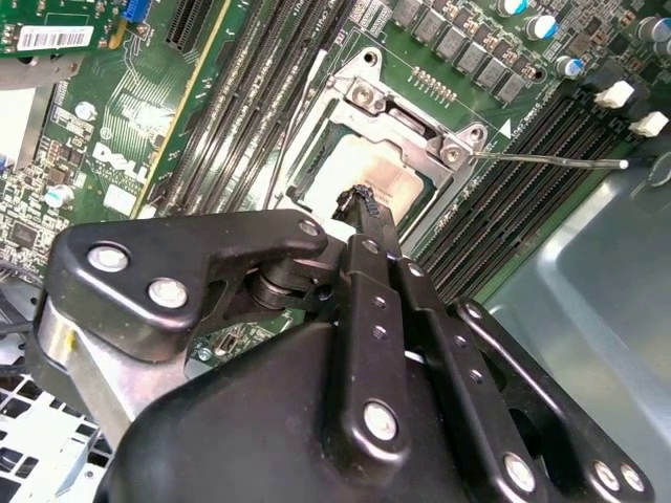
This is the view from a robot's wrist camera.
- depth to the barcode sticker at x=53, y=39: 12.4 centimetres
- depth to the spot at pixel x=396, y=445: 6.1 centimetres
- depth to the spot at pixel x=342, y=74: 17.1 centimetres
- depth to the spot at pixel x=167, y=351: 7.1 centimetres
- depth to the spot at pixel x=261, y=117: 17.8 centimetres
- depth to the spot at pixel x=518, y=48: 16.6 centimetres
